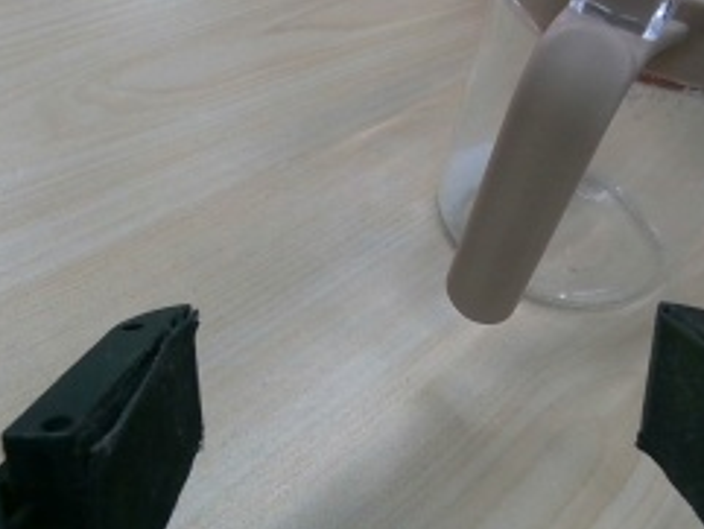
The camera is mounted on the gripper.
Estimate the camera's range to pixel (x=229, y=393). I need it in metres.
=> 0.156 metres
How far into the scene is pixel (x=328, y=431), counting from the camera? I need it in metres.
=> 0.152 metres
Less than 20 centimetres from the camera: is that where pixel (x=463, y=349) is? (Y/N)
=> Y
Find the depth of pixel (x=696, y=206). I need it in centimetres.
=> 16.1 centimetres
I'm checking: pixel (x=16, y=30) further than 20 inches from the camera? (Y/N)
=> N
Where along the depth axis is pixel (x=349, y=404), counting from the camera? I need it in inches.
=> 6.2 inches
